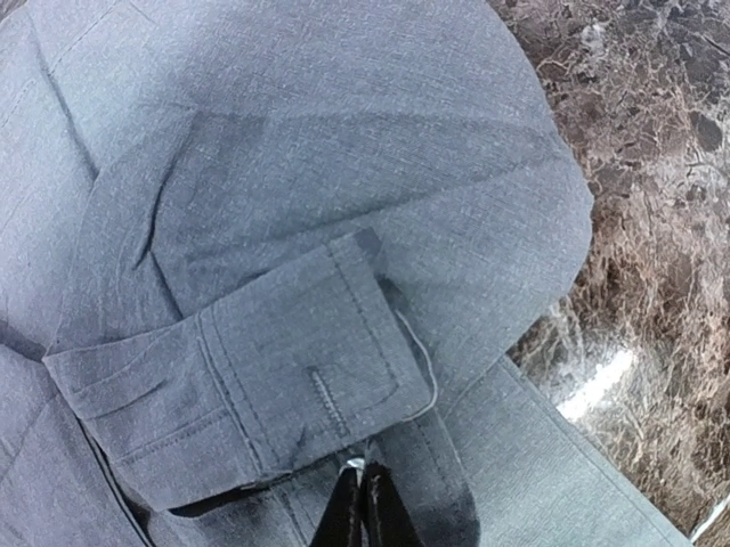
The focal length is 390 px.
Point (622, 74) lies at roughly 103 millimetres from the camera.
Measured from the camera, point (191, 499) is 102 millimetres away.
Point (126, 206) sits 115 millimetres from the camera.
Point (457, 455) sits 106 millimetres from the camera.
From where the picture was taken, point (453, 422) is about 107 millimetres away.
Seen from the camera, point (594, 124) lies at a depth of 104 millimetres.
